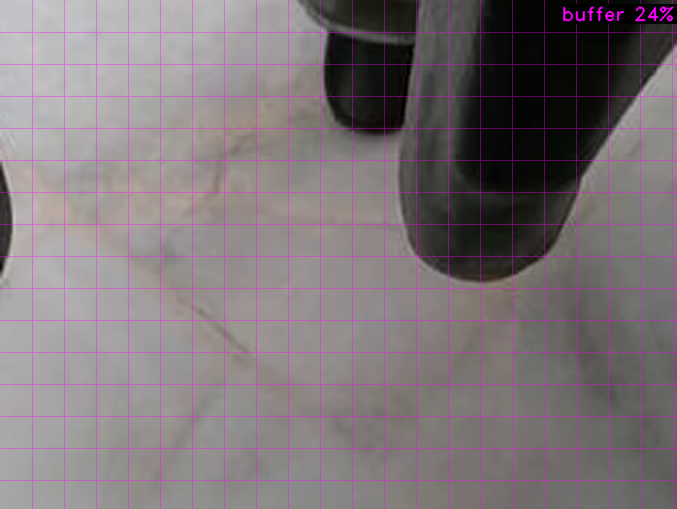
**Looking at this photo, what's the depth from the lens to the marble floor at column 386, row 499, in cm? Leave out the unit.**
63.3

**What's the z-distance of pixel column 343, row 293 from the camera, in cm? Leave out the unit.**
63.7

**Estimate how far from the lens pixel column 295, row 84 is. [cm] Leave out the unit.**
64.1

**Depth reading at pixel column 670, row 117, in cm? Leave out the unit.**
63.9

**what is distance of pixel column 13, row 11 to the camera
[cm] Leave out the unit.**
64.3

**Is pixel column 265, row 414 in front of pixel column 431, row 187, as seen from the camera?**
no

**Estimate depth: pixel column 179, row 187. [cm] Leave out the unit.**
64.0

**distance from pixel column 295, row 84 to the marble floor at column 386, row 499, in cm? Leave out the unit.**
26.6

